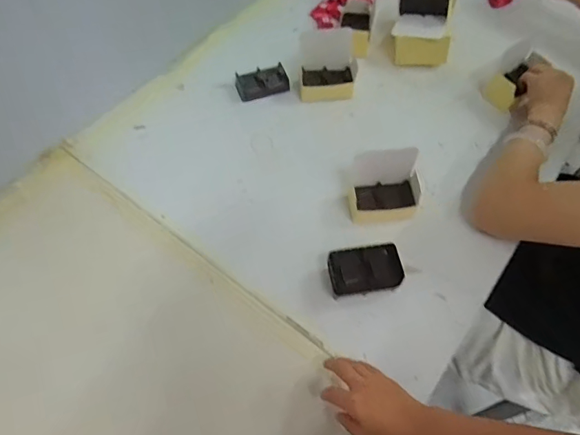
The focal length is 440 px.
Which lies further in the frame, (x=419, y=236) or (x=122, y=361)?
(x=419, y=236)

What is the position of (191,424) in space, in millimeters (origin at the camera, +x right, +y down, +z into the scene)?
(-124, 260, 552)

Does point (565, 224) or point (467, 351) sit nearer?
point (565, 224)

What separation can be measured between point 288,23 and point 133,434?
0.79 meters

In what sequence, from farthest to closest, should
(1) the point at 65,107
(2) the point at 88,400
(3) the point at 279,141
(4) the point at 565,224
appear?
(3) the point at 279,141
(1) the point at 65,107
(4) the point at 565,224
(2) the point at 88,400

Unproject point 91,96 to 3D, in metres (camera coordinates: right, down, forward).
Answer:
(-0.313, -0.192, 0.695)

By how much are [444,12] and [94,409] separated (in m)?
0.84

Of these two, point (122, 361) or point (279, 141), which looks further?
point (279, 141)

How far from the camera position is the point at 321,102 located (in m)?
0.80

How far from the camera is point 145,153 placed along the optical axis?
2.430 feet

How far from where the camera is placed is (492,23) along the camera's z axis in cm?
89.3

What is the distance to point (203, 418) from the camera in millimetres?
554

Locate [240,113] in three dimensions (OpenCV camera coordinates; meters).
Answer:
(-0.088, -0.185, 0.784)

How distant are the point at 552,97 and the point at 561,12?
27.7 centimetres

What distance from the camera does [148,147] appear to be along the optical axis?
0.75 metres

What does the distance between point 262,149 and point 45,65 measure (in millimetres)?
342

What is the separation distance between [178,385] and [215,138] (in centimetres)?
40.4

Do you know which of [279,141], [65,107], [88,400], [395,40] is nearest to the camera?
[88,400]

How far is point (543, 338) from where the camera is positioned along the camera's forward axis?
0.79 metres

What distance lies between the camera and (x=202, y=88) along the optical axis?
2.690 ft

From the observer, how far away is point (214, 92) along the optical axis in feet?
2.65

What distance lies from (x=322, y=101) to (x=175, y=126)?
0.873ft

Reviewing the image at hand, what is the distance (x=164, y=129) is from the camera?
2.528ft
